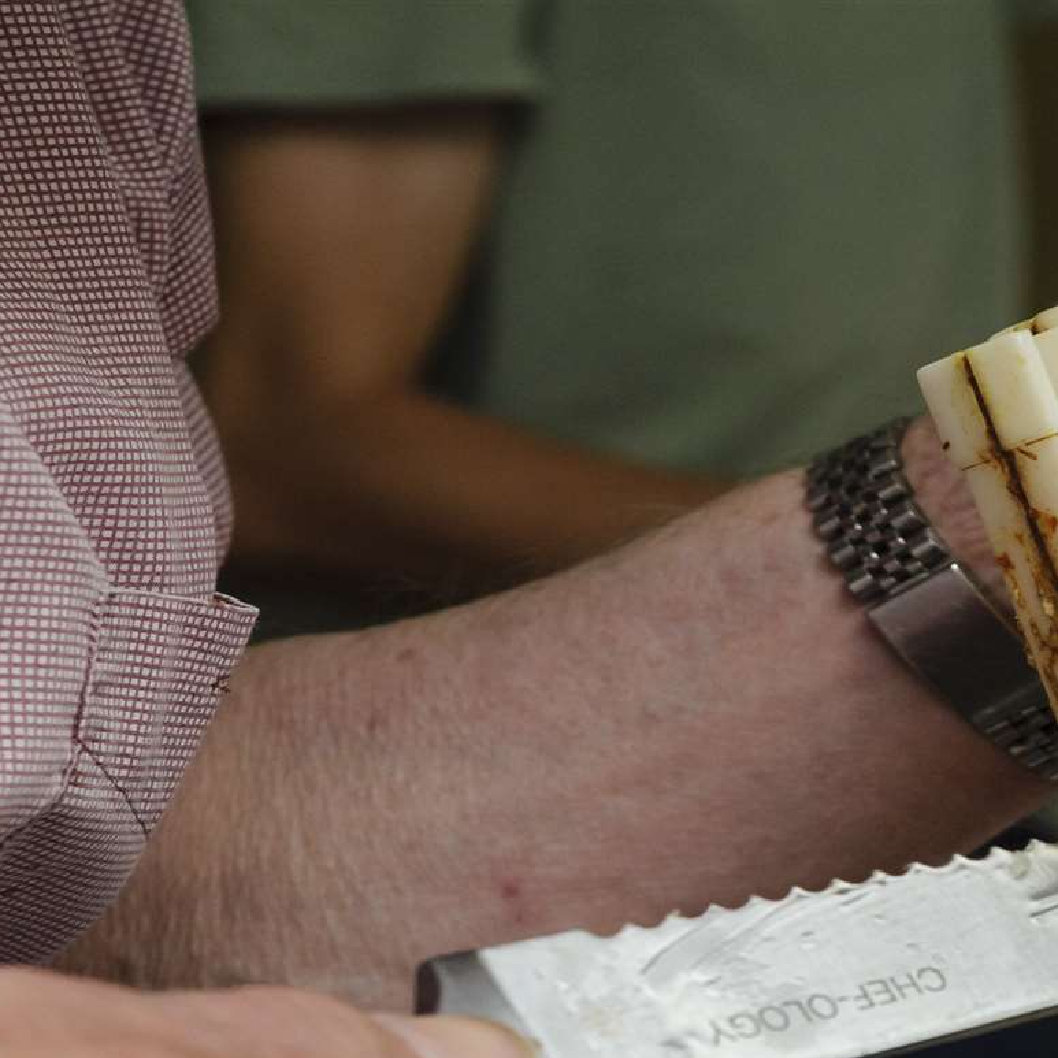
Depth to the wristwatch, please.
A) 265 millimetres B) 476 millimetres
B
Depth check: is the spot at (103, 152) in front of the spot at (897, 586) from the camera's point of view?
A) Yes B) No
A
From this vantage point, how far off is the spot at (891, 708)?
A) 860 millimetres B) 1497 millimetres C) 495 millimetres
C
